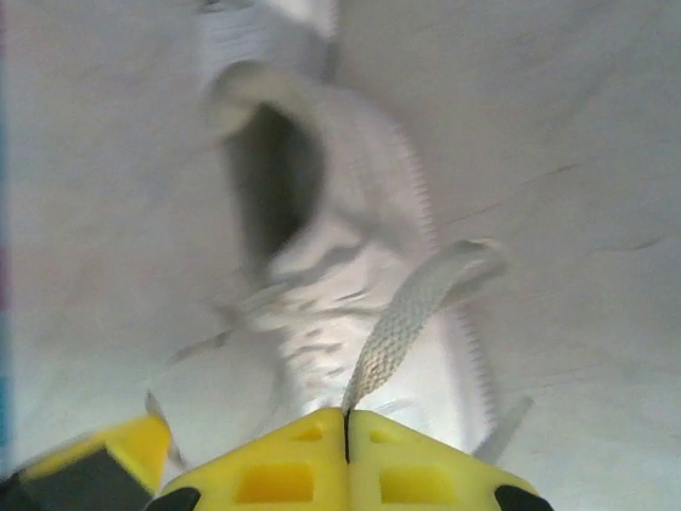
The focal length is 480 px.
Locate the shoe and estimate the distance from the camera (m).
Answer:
(320,242), 0.213 m

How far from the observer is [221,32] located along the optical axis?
0.955 feet

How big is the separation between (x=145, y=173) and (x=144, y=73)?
94 mm

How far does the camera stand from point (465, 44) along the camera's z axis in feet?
0.91

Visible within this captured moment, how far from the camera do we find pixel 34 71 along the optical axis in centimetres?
55.0

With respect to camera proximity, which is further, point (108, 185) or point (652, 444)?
point (108, 185)

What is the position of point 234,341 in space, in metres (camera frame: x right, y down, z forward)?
(-0.083, 0.067, 0.371)

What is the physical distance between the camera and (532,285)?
256 millimetres

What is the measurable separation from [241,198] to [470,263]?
5.20 inches

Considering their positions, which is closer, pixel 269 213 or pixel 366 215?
pixel 366 215

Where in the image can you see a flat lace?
[407,309]

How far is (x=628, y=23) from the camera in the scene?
23.4 cm

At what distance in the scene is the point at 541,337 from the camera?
0.25m

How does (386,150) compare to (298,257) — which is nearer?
(298,257)

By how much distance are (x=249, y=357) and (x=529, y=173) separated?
9.20 inches

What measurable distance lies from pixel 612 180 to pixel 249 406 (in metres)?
0.28

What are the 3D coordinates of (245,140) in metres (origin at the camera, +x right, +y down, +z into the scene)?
(-0.049, -0.059, 0.246)

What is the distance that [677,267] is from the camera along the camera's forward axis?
0.726ft

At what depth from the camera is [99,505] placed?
0.21 metres
